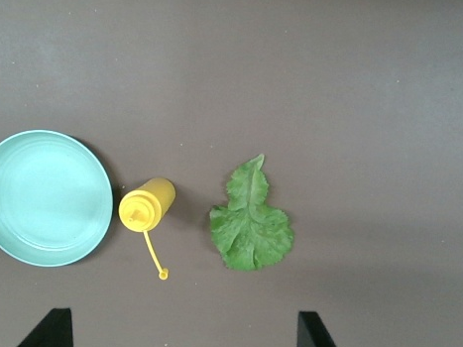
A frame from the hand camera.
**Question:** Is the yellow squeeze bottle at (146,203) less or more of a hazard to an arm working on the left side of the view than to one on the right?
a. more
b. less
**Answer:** a

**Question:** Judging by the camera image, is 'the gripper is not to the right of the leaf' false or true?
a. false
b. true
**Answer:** b

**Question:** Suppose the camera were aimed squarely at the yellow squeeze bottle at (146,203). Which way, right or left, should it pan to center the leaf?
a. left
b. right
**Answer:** b

